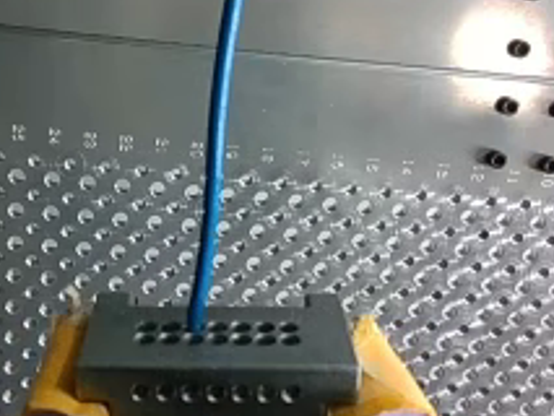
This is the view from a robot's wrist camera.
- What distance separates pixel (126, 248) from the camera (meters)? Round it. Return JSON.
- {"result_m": 0.45}
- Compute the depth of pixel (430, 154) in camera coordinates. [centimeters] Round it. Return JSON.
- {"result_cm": 45}
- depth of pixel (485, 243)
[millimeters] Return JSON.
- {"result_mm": 470}
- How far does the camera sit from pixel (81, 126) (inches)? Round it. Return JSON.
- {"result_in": 17}
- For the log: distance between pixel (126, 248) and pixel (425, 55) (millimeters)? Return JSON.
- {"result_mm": 198}
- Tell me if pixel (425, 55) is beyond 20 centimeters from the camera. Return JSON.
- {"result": true}
